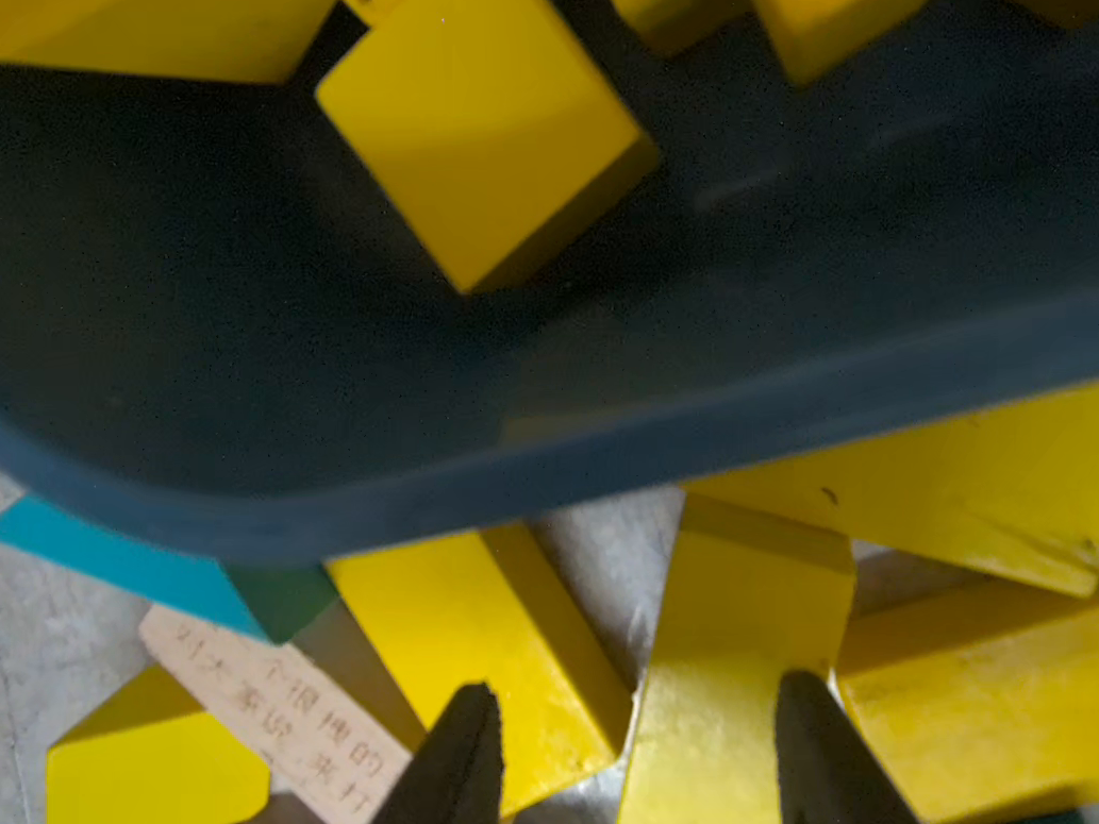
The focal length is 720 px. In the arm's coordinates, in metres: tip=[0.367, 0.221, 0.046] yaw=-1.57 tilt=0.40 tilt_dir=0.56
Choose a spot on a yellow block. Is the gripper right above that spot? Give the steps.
Yellow block: pixel (732, 622)
Going straight down, the gripper lands at: (648, 696)
Offset right in the picture ≈ 0.012 m
Offset up in the picture ≈ 0.013 m
Picture right, in the arm's axes = (cos(yaw), sin(yaw)) = (cos(-1.57), sin(-1.57)) = (0.001, -1.000)
Picture up, in the arm's axes = (-sin(yaw), cos(yaw)) = (1.000, 0.001)
Move = offset right × picture right + offset up × picture up = 0.012 × (0.001, -1.000) + 0.013 × (1.000, 0.001) = (0.013, -0.012) m
Goal = tip + move = (0.367, 0.221) + (0.013, -0.012) = (0.380, 0.209) m
Length of the move = √(0.013² + (-0.012)²) = 0.018 m
Lined up (within 0.02 m)? 0.018 < 0.02, so yes
